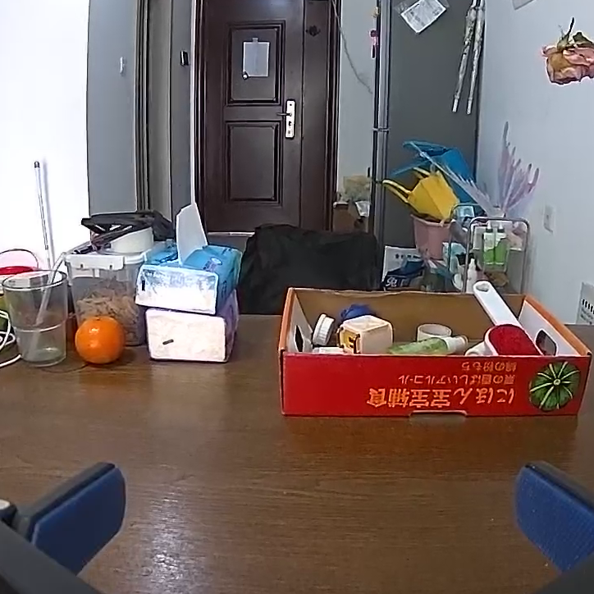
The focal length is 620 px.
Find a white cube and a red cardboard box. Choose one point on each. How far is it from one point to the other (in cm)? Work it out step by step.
White cube: pixel (368, 335), depth ~ 64.8 cm
Red cardboard box: pixel (436, 381), depth ~ 61.2 cm
Offset in the image plane ~ 8.1 cm
Depth offset = 64.8 - 61.2 = 3.6 cm
Distance = sqrt(offset in the image plane**2 + depth offset**2) = sqrt(8.1**2 + 3.6**2) = 8.9 cm
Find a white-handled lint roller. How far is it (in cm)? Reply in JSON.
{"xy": [506, 324], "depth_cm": 71.8}
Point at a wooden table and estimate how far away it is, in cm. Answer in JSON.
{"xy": [326, 492], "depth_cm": 49.7}
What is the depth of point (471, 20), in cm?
297.4
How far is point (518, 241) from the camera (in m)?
2.283
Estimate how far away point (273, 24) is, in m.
4.573
